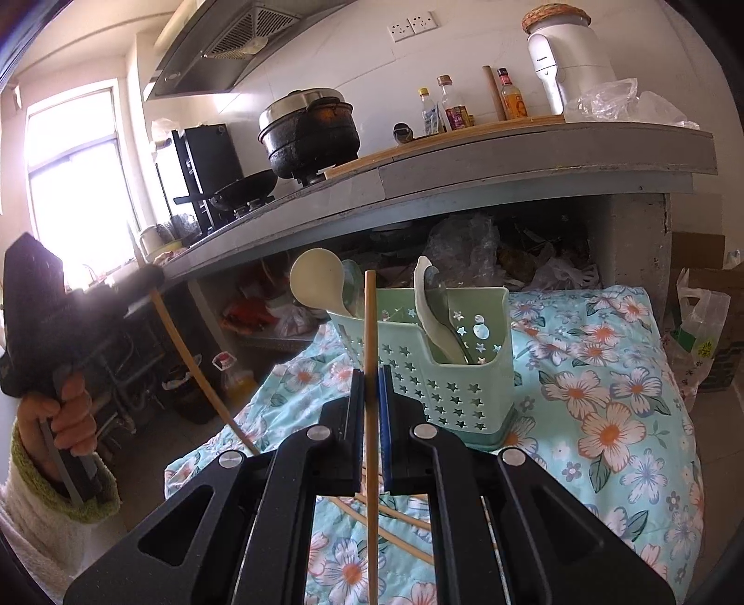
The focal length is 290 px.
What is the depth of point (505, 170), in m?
0.340
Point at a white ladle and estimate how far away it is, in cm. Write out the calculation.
Location: (316, 276)
Edges: (312, 249), (321, 308)
Size in pixels = √((321 − 312)² + (308 − 249)²) = 60 px
Real size ≈ 6.1 cm
Distance from the camera = focal length × real size / size in pixels = 290 × 6.1 / 60 = 29.5 cm
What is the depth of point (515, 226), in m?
0.693
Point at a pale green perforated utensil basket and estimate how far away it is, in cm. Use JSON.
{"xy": [468, 399], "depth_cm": 21.8}
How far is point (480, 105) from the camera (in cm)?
70.1
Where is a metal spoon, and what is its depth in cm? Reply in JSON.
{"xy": [435, 291], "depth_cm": 23.6}
